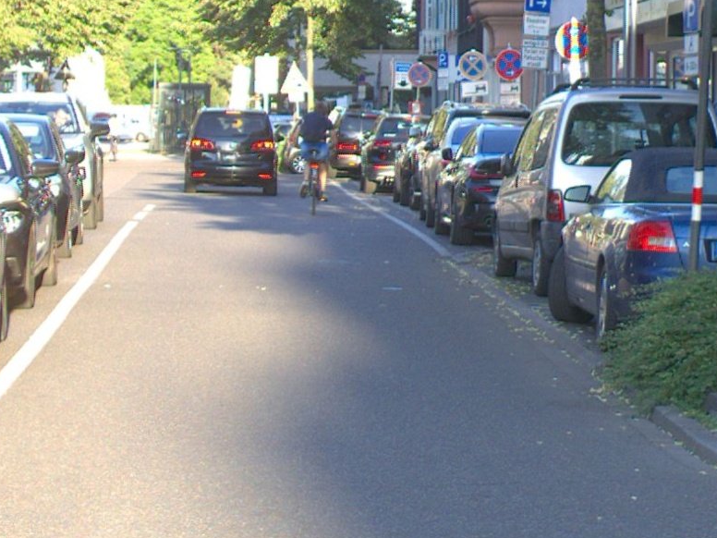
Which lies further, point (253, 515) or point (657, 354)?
point (657, 354)

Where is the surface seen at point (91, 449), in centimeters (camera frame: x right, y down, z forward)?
(-117, 79, 1400)

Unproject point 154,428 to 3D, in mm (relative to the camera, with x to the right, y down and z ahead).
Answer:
(-960, 744, 14992)

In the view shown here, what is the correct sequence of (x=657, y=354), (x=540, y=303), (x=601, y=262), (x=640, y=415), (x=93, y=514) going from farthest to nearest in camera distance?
(x=540, y=303)
(x=601, y=262)
(x=657, y=354)
(x=640, y=415)
(x=93, y=514)

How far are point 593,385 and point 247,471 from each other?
15.8 ft

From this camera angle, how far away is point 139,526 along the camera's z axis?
11.6m

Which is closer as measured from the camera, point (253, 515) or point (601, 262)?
point (253, 515)

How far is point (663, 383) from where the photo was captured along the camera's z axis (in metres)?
17.6

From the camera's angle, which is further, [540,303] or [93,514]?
[540,303]

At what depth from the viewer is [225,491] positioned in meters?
12.6

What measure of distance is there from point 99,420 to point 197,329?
19.4ft

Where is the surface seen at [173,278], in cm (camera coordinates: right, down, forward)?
(-156, 8, 2664)

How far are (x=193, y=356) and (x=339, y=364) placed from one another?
3.10 ft

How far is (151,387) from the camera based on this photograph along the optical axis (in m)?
17.0

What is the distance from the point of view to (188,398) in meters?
16.5

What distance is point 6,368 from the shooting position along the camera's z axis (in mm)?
17690

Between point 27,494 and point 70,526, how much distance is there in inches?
35.0

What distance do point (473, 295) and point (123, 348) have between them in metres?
6.14

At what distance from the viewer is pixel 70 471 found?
1317cm

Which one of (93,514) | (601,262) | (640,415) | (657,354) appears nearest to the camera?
(93,514)

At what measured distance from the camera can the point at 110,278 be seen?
1043 inches

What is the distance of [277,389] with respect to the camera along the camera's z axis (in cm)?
1721

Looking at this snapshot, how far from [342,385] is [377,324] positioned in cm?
452
